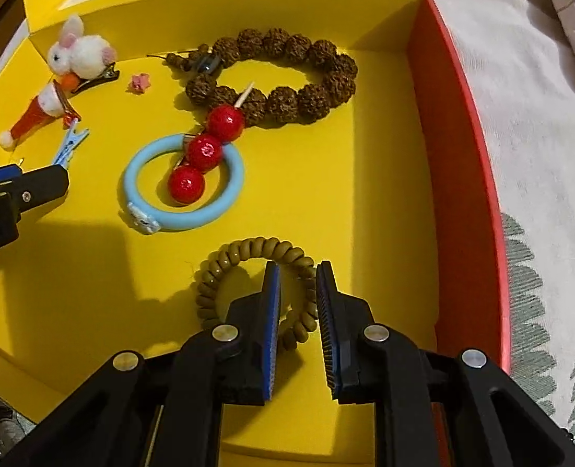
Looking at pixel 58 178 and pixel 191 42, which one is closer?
pixel 58 178

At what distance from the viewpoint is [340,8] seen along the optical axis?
167 millimetres

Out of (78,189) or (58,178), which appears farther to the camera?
(78,189)

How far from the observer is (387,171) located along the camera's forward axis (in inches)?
6.43

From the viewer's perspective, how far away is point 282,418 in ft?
0.426

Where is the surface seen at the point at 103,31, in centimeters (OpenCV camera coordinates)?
(-14.6, -15.1, 18.5)

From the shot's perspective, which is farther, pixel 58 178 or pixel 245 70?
pixel 245 70

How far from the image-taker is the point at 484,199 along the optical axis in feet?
0.338

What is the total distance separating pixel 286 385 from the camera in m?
0.134

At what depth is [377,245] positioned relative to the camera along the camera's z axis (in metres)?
0.151

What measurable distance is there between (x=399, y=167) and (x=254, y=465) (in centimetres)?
16.4

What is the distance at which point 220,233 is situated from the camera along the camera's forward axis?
158 mm

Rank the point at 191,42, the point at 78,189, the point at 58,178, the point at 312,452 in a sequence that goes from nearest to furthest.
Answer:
the point at 312,452
the point at 58,178
the point at 78,189
the point at 191,42

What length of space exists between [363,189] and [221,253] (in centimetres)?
7.7

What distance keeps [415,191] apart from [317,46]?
4.21 inches

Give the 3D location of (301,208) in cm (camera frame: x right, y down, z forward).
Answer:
(0.7, -1.2, 15.9)

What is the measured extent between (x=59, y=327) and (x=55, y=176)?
0.087 metres

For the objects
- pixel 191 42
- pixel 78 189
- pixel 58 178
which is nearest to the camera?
pixel 58 178

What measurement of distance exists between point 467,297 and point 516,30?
259 mm

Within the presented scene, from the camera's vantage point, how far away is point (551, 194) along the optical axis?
0.160 meters

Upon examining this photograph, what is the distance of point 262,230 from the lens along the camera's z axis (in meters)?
0.157

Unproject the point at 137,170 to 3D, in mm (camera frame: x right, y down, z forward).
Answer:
(-81, -32, 158)

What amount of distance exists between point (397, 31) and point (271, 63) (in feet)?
0.296
